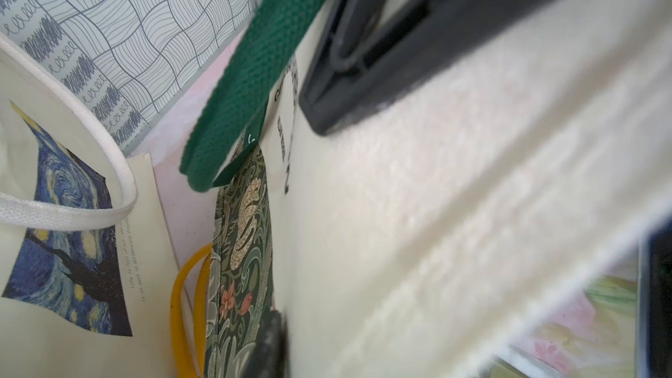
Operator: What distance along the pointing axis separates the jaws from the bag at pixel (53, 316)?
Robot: 2.3 inches forward.
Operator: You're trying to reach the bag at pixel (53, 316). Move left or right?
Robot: Left, that's it.
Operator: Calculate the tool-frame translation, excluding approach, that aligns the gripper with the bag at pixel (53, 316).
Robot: It's 6.8 inches left and 2.9 inches down.
